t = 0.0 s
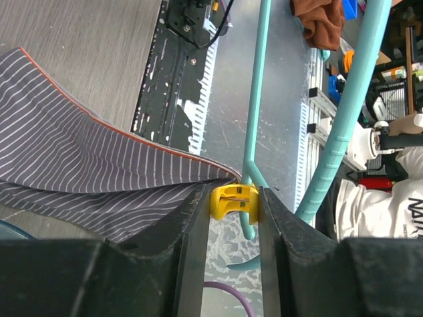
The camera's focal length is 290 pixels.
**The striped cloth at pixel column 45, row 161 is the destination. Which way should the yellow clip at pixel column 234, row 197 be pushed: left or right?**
left

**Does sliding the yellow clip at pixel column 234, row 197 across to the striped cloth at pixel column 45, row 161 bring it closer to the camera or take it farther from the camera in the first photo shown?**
farther

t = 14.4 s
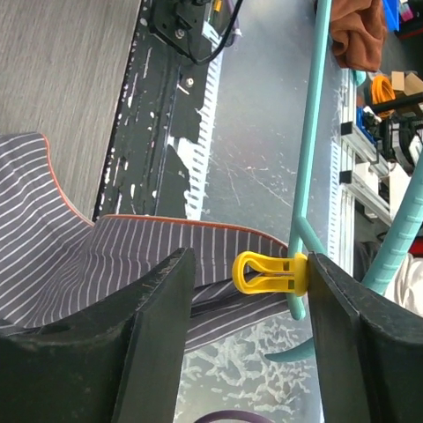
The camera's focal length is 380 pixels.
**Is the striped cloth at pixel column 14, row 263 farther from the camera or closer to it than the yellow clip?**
farther

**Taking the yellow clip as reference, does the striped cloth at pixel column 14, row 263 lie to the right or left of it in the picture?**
left

